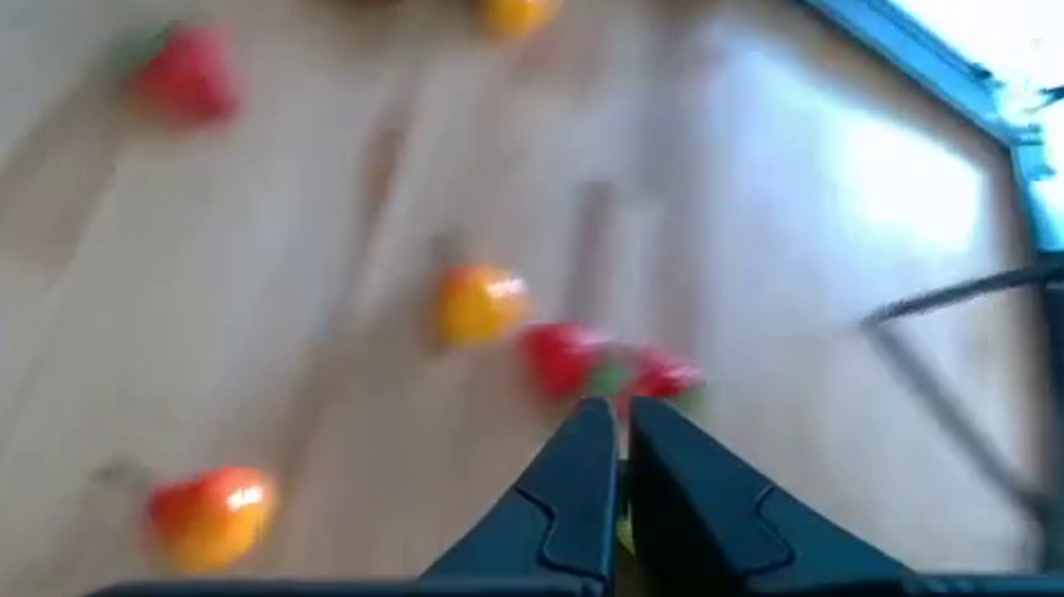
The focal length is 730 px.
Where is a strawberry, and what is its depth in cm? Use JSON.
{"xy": [184, 83], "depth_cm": 25.5}
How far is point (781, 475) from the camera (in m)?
0.371
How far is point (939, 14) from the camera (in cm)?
61.9
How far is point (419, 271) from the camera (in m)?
0.300
